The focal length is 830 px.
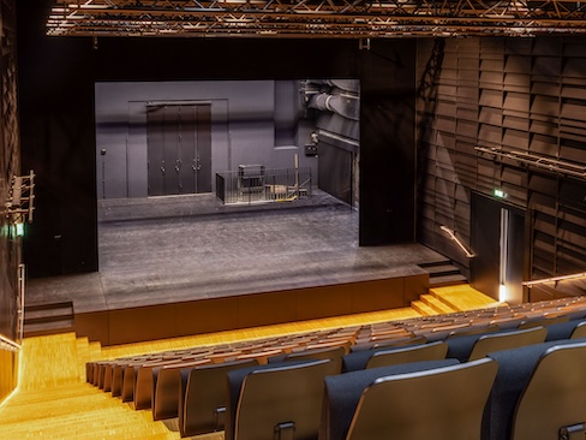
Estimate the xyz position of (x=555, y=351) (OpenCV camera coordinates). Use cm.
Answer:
(92, 46, 288)

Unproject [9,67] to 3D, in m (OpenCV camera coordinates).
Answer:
(-4.58, -2.45, 13.86)

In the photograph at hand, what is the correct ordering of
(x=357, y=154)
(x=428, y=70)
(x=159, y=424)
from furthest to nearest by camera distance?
(x=357, y=154) → (x=428, y=70) → (x=159, y=424)

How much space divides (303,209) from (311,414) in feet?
64.4

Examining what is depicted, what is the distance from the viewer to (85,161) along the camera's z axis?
17.7 metres

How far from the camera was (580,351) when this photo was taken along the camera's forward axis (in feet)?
9.62

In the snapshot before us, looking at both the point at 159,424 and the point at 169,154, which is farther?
the point at 169,154

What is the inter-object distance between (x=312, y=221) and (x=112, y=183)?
635 centimetres

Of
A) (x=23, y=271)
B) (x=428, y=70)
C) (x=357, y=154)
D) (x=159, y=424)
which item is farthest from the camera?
(x=357, y=154)

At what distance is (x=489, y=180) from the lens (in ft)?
56.6

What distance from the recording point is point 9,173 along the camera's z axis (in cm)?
1318

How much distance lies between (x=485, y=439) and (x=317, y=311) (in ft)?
45.4

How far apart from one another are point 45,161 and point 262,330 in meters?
5.65

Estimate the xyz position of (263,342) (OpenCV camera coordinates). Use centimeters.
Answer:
(-42, 175, 1196)

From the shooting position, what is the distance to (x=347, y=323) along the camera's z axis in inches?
654

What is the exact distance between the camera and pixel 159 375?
6858 mm

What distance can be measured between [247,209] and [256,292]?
7.54m

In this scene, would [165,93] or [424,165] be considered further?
[165,93]

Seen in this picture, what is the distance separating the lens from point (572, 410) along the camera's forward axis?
3011 millimetres

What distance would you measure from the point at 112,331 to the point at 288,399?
39.6ft

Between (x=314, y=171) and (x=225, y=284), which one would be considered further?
(x=314, y=171)

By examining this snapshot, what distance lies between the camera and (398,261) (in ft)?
60.8

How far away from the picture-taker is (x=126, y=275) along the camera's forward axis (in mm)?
17537
